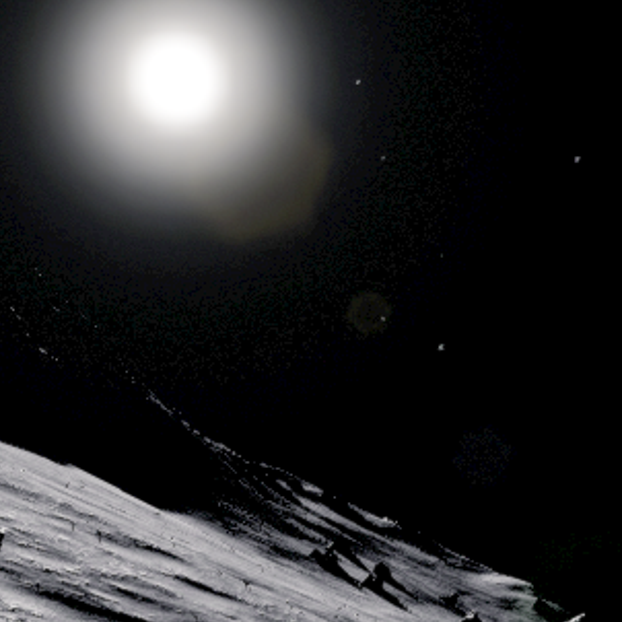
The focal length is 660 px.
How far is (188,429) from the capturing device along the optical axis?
208 feet

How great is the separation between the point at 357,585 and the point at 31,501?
3391cm

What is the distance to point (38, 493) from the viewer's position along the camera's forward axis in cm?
691

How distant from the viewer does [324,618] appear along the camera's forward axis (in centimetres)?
677

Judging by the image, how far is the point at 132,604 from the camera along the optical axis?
3.85m

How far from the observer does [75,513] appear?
6.50 meters

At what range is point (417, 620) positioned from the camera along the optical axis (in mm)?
31423

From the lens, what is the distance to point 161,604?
162 inches

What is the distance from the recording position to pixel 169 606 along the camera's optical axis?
13.6 feet

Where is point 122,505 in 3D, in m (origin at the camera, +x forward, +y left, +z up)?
(11.77, 3.12, -3.47)

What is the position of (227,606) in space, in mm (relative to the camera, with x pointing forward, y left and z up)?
(4842, 580, -2226)

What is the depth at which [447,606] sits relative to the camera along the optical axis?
50361mm

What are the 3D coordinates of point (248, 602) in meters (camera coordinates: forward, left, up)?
(5.34, 0.48, -2.43)
